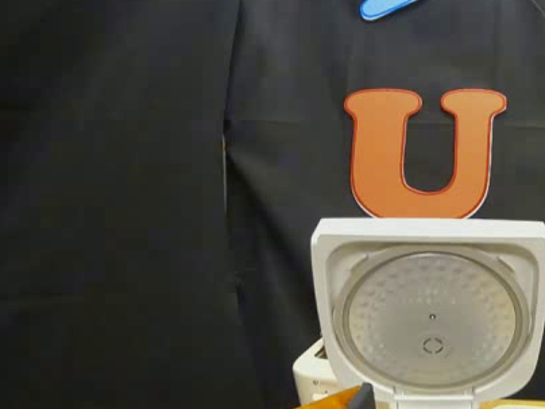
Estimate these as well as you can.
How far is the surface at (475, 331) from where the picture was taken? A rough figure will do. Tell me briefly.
0.37 m.
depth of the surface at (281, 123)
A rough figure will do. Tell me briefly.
Approximately 0.90 m.
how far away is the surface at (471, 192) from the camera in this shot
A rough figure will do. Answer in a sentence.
I'd estimate 0.73 m.
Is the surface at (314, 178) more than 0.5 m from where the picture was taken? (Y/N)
Y
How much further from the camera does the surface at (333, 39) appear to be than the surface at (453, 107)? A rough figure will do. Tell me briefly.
Close to 0.12 m.
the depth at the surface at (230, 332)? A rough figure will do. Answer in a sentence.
The surface at (230, 332) sits about 0.91 m away.
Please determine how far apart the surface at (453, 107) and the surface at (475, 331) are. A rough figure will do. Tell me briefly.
approx 0.54 m
